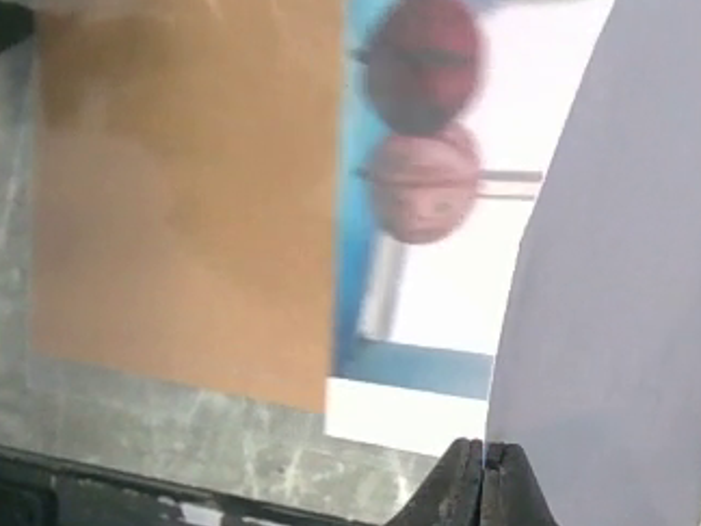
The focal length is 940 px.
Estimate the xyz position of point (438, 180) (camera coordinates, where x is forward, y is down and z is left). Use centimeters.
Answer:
(39.8, -3.4, -3.8)

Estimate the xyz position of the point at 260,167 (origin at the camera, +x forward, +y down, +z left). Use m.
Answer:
(0.462, -0.044, 0.040)

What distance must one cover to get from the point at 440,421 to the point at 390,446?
31 millimetres

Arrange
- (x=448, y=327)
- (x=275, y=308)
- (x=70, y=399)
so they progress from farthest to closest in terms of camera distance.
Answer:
(x=70, y=399)
(x=275, y=308)
(x=448, y=327)

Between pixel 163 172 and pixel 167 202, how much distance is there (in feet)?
0.051

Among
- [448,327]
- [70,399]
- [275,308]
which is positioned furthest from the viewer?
[70,399]

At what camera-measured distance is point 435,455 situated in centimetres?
40.4

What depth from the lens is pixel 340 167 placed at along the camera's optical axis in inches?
16.97

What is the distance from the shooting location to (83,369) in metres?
0.552

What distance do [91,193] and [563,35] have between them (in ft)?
0.945

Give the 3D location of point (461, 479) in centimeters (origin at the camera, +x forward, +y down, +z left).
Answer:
(11.8, 2.8, -1.4)

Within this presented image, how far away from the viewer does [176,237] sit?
0.500 metres

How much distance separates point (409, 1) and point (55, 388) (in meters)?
0.310

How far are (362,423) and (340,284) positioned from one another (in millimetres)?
63

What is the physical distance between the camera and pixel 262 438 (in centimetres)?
46.7

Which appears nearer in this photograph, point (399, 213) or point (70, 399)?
point (399, 213)

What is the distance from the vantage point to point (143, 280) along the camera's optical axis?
20.39 inches

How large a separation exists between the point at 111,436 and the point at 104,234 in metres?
0.109

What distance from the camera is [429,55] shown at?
40.1 cm

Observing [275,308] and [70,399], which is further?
[70,399]

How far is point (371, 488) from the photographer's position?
425mm

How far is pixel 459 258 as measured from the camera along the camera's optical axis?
1.285ft
